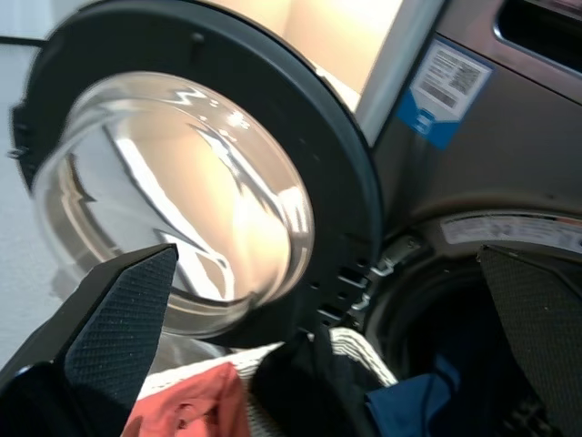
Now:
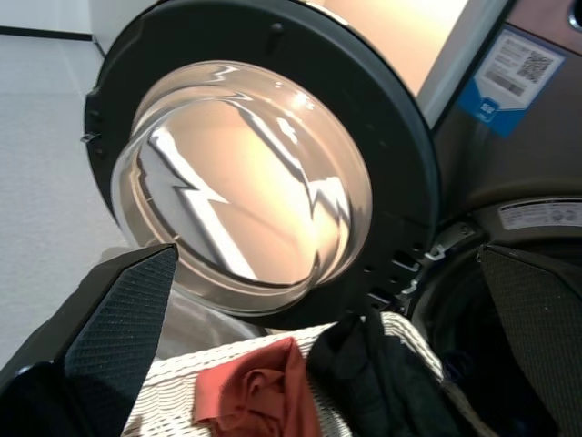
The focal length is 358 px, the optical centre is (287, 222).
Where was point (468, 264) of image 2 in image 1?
[419, 277]
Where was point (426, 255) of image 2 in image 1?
[372, 270]
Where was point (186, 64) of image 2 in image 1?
[111, 74]
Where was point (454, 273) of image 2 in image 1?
[403, 288]
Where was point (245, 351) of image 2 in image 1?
[178, 380]
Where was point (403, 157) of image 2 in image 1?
[339, 171]
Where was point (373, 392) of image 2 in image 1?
[316, 417]
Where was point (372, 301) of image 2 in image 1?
[322, 318]
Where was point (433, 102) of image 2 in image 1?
[371, 114]
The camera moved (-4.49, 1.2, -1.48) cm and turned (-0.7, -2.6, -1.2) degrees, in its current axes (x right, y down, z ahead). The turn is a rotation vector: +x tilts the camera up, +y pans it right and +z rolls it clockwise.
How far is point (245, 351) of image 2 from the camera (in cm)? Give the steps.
Same point in image 1: (178, 380)
Lens distortion: small
With the camera's turn undone = (178, 380) rotated by (0.7, 2.6, 1.2) degrees = (193, 371)
Shift in x = 193 - 245 = -52 px
Pixels from centre = 193 - 287 = -94 px
Depth = (focal length * move right - pixels from centre * move ahead) / shift = (358 * (-4.49) - (-94) * (-1.48)) / (-52) = (-1607.42 - 139.12) / (-52) = -1746.54 / (-52) = 33.6 cm
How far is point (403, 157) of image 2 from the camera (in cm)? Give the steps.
Same point in image 1: (339, 171)
Lens distortion: small
With the camera's turn undone = (339, 171) rotated by (0.7, 2.6, 1.2) degrees = (357, 167)
Shift in x = 357 - 403 = -46 px
Pixels from centre = 357 - 287 = 70 px
Depth = (focal length * move right - pixels from centre * move ahead) / shift = (358 * (-4.49) - 70 * (-1.48)) / (-46) = (-1607.42 - (-103.6)) / (-46) = -1503.82 / (-46) = 32.7 cm
